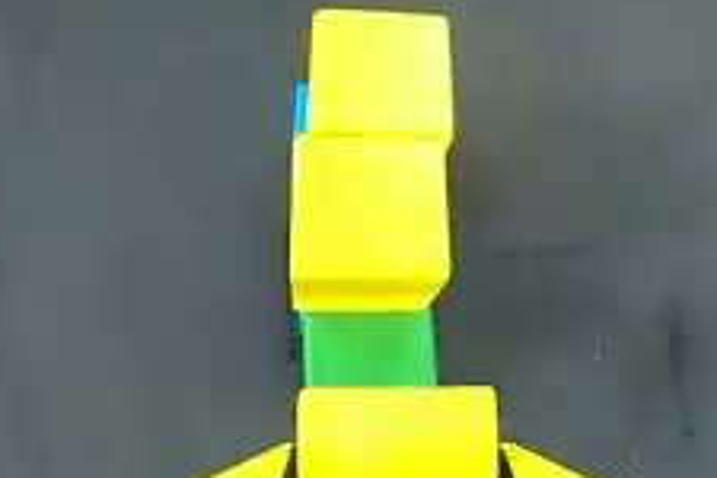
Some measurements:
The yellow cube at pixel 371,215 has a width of 3 cm.
